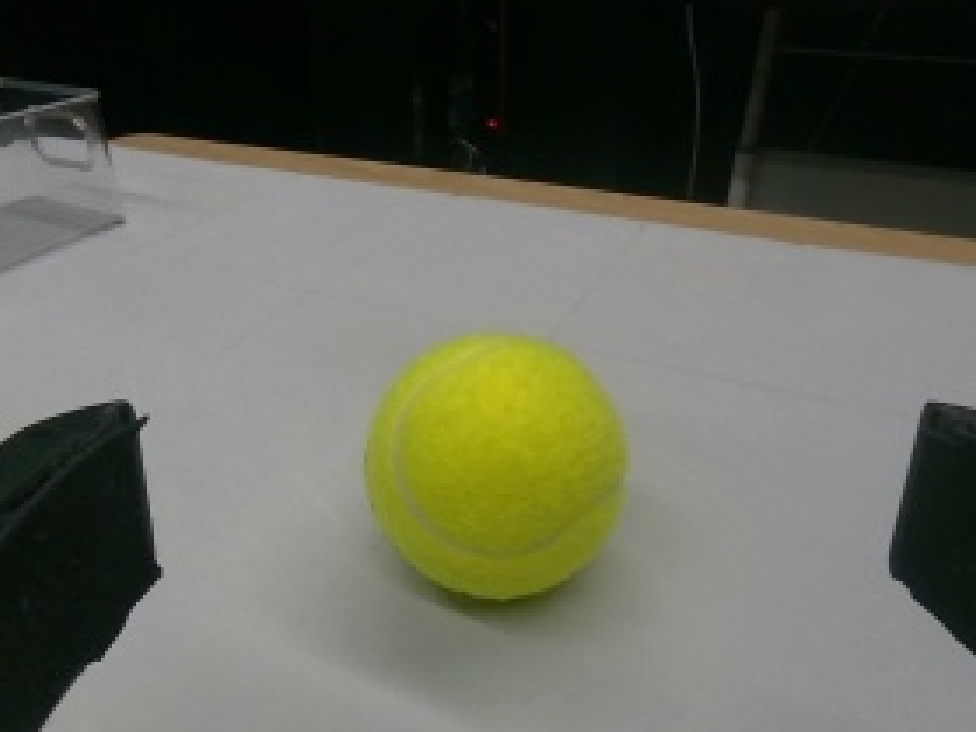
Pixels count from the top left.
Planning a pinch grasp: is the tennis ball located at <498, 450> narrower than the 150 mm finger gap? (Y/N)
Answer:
Y
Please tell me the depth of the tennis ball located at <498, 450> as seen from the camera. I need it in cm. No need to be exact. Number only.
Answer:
16
